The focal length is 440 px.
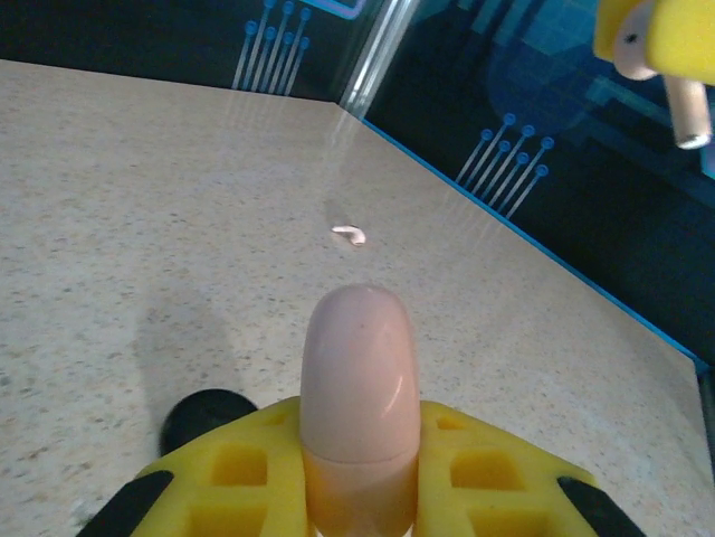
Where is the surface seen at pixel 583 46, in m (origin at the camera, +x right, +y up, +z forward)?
(0.331, 0.324, 0.630)

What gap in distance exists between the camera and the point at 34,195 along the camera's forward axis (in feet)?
0.93

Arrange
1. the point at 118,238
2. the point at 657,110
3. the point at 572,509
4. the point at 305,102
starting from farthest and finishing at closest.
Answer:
the point at 305,102
the point at 657,110
the point at 118,238
the point at 572,509

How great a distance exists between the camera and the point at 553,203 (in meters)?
0.70

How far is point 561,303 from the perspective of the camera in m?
0.54

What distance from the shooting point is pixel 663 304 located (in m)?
0.64

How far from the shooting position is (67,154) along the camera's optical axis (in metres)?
0.33

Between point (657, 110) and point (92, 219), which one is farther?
point (657, 110)

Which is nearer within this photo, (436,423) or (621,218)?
(436,423)

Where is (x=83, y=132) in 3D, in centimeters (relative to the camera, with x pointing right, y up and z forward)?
(-23.4, 11.5, 36.7)

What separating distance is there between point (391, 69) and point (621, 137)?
40.7cm

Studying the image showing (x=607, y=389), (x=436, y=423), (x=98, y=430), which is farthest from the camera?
(x=607, y=389)

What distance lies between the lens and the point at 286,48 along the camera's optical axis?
2.143 ft

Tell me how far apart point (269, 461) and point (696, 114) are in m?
0.11

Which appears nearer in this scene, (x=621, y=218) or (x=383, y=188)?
(x=383, y=188)

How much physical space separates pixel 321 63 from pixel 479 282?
0.48m

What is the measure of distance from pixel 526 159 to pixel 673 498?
0.52m

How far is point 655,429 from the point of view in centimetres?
39.8

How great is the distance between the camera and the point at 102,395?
20.2 cm

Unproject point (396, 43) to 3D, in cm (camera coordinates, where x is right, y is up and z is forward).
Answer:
(6.9, 40.3, 77.6)

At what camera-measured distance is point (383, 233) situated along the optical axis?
0.47 meters

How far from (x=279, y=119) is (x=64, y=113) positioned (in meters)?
0.29

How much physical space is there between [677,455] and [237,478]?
0.45 meters
